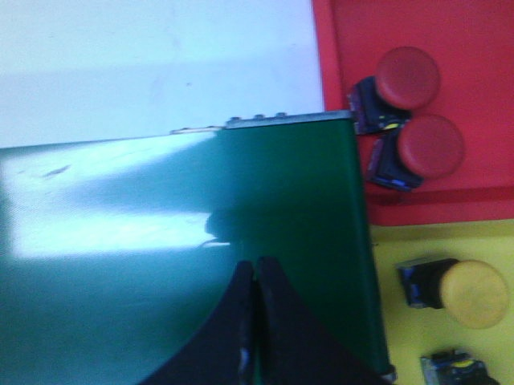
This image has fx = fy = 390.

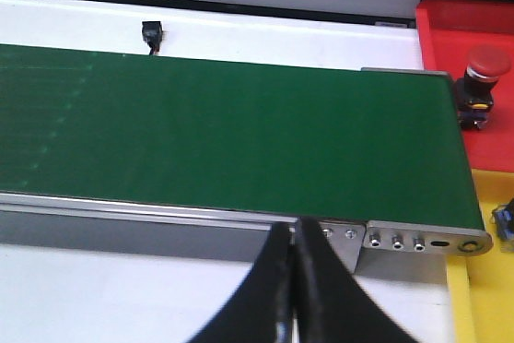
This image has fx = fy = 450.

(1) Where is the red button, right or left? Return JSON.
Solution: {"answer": "right"}
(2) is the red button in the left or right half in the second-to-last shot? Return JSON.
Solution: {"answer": "right"}
